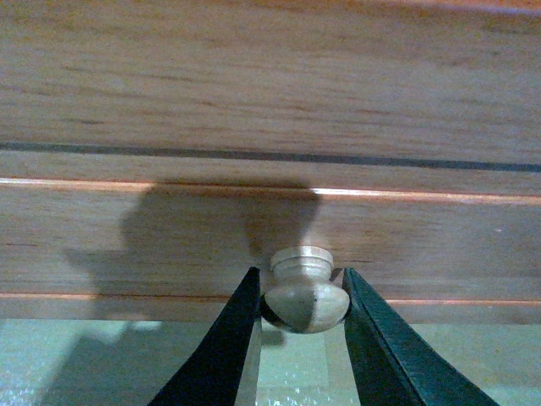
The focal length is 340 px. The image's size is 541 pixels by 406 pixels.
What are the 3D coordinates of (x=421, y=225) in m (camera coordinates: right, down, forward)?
(0.039, 0.005, 0.087)

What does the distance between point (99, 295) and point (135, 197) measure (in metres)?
0.081

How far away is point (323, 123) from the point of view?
61mm

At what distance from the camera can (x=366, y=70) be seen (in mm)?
54

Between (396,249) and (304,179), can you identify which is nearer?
(304,179)

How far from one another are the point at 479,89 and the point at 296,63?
1.25 inches

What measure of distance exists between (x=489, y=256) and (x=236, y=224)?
79 mm

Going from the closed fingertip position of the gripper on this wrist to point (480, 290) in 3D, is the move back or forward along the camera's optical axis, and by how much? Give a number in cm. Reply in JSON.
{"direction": "forward", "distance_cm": 3.0}

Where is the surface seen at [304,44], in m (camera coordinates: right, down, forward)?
(0.005, -0.025, 0.051)

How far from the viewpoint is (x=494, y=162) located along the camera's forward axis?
7.0cm

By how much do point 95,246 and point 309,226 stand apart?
0.059 metres

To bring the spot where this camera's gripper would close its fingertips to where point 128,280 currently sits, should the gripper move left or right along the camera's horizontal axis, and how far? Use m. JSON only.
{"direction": "left", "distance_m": 0.059}

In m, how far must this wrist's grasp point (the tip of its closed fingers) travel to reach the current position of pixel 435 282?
0.055

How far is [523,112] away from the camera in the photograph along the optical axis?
0.060m

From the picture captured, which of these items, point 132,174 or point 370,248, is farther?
point 370,248

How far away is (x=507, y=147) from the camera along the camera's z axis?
0.067m

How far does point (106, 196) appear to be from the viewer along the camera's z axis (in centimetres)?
7.4

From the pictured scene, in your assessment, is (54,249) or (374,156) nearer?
(374,156)

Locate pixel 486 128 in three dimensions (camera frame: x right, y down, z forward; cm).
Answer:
(4.1, -1.5, 6.3)

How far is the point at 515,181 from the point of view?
75mm

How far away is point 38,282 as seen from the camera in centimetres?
12.0

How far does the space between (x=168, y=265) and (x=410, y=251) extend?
0.073 metres

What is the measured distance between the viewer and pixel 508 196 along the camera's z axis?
0.263ft

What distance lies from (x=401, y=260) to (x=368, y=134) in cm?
5.6

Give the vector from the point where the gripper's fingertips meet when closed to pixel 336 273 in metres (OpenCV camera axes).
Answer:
(0.012, -0.001, 0.004)
